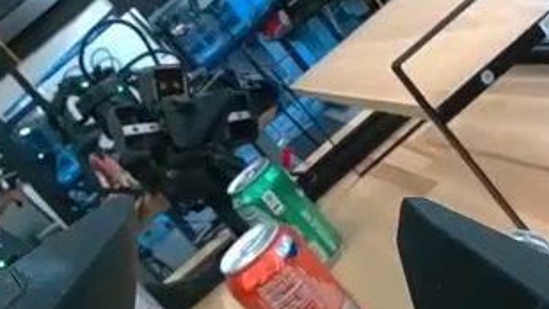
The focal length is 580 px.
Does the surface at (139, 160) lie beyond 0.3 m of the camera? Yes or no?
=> yes
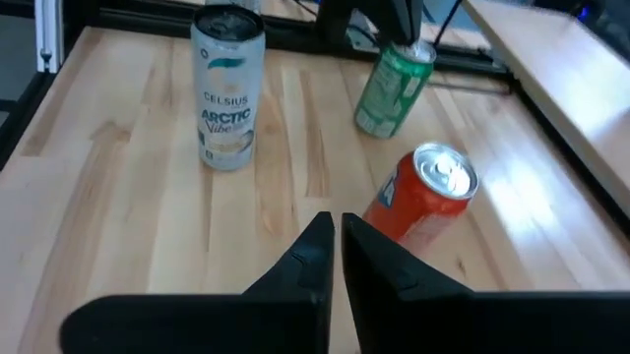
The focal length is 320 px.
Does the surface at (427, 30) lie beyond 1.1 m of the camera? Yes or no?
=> no
